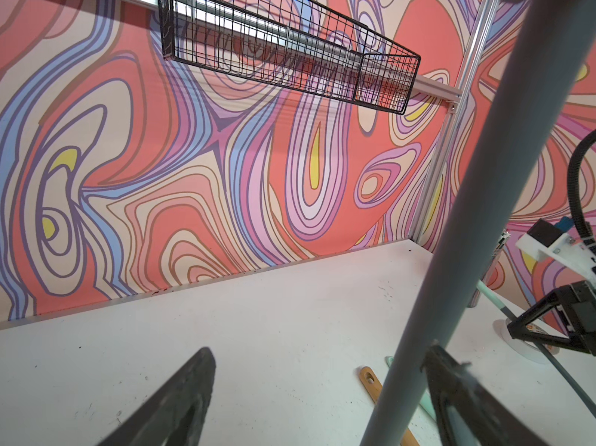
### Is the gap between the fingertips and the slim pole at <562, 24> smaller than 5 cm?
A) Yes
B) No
B

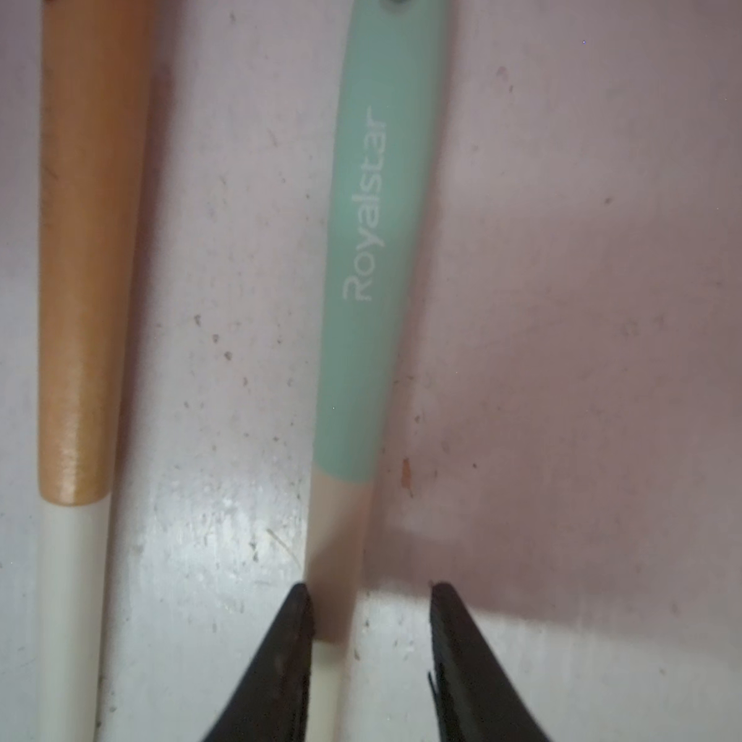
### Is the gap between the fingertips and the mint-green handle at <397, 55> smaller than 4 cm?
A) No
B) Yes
A

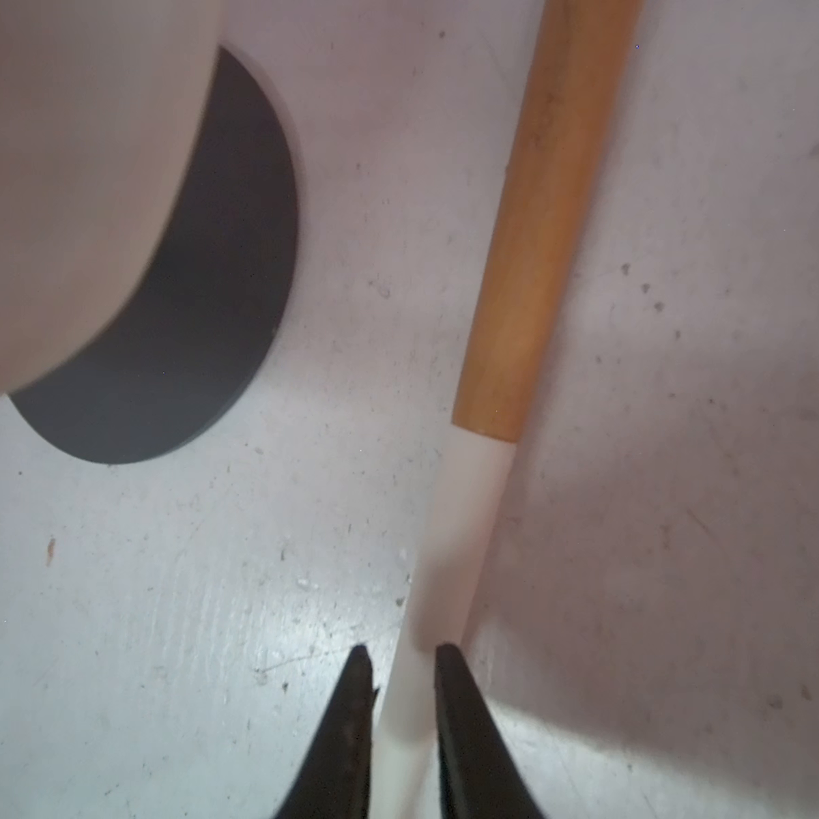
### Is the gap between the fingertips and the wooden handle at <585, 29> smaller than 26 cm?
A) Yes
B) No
A

